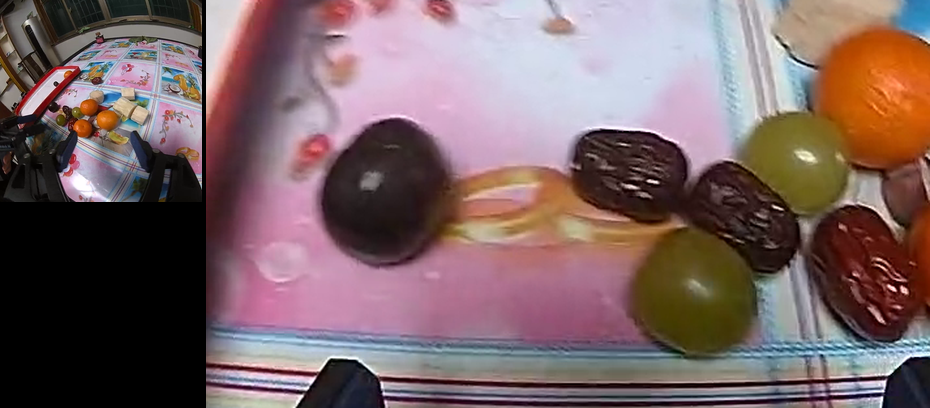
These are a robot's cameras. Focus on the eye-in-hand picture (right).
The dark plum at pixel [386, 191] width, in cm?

2.9cm

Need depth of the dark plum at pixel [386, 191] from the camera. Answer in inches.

5.9in

